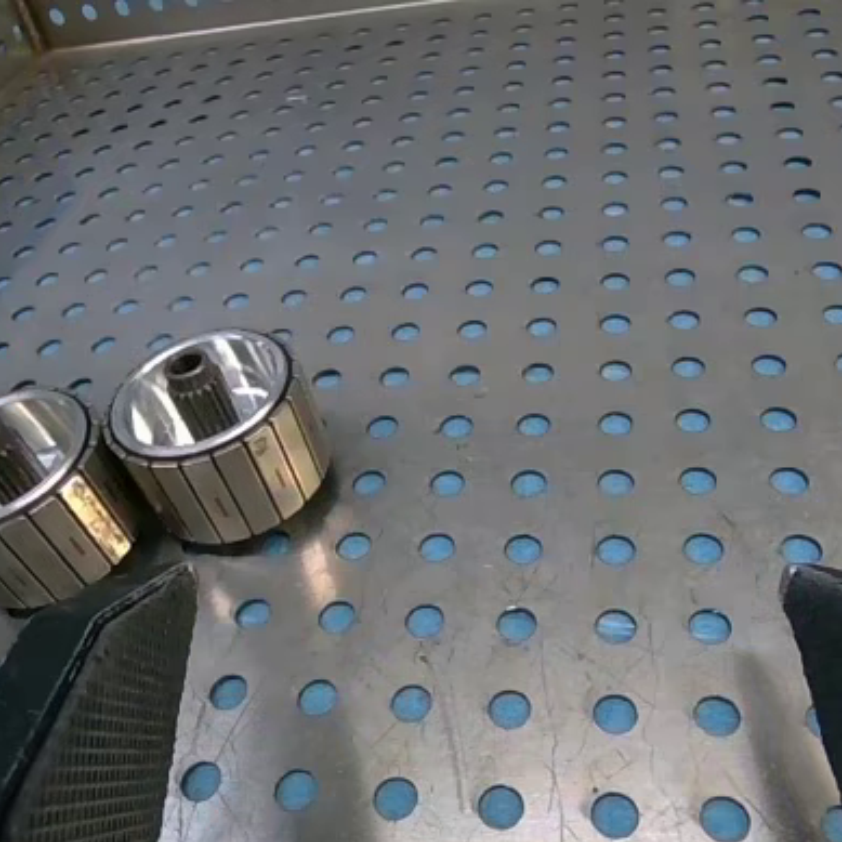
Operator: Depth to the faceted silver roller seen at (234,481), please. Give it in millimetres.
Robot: It's 148 mm away.
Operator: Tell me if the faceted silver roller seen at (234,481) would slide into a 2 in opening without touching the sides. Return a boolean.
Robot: True
